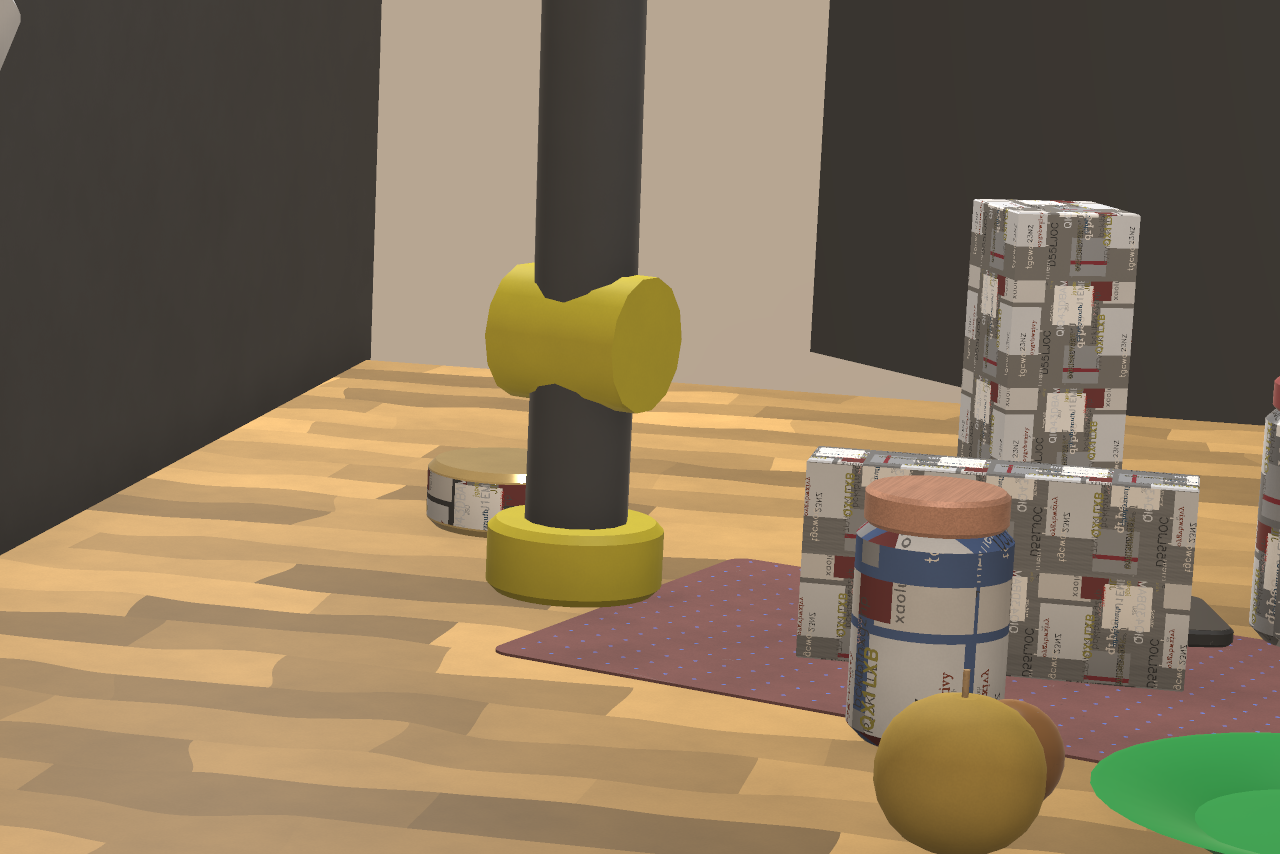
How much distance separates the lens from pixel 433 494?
5.347 feet

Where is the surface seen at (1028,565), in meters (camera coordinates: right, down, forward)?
(0.172, 0.061, 1.359)

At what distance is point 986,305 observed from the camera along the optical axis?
1.646 meters

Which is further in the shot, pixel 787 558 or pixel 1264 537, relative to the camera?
pixel 787 558

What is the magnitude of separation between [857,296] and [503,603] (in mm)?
5556

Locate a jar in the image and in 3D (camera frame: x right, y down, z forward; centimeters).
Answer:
[928, 596], at (11.5, 6.7, 121.9)

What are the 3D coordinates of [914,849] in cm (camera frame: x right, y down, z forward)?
(10.0, 15.4, 111.6)

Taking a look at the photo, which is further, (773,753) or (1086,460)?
(1086,460)

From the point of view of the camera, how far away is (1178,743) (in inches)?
47.83

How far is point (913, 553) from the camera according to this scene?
1218 mm

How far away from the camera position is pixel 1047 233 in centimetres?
160.7

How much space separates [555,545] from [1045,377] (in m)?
0.316

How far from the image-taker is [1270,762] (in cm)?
121.0

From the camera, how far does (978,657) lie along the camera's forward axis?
4.031ft

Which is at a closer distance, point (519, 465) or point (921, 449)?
point (519, 465)

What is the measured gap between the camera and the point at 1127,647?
4.451 ft

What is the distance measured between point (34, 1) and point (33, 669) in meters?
0.375

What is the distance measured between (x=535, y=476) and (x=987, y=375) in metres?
0.295
